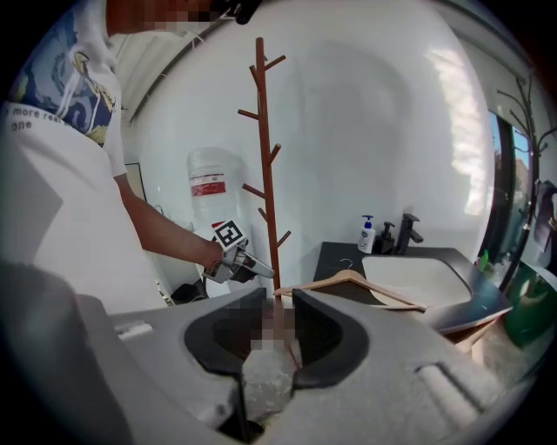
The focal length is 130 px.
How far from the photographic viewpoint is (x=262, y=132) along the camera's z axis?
0.387m

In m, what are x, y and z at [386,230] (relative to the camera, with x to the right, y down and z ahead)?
(0.479, 0.030, 0.492)

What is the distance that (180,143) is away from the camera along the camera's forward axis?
2.907 feet

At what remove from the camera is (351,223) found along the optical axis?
607 mm

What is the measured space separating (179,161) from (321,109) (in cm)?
118.1

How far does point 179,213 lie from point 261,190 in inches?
39.63

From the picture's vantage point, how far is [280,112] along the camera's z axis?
0.560 meters

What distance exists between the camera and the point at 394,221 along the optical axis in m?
0.516

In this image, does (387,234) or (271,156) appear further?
(387,234)

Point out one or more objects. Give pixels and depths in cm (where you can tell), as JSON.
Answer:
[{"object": "hanger", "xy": [358, 280]}, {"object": "coat rack", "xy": [265, 149], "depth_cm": 40.4}]

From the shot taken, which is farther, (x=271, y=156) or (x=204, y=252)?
(x=271, y=156)

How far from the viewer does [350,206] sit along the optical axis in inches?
23.05

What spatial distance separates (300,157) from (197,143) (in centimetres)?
81.6

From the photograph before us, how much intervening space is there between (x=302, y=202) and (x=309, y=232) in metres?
0.170

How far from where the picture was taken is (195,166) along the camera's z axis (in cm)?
57.4

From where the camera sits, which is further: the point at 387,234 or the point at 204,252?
the point at 387,234

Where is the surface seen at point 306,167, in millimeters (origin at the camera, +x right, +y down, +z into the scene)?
(133, -278, 607)

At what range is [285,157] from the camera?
63.1 centimetres
